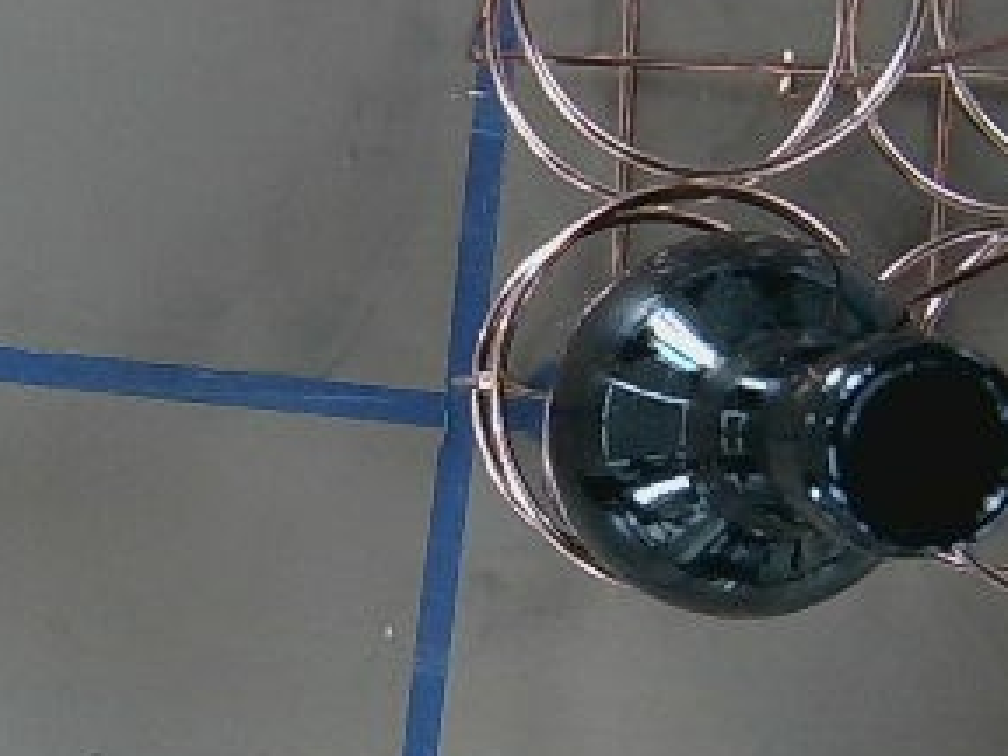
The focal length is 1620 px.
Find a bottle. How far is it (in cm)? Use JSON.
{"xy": [754, 435], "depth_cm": 25.1}
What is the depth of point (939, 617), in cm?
45.9
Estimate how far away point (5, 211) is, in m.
0.45
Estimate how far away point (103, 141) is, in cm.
44.7
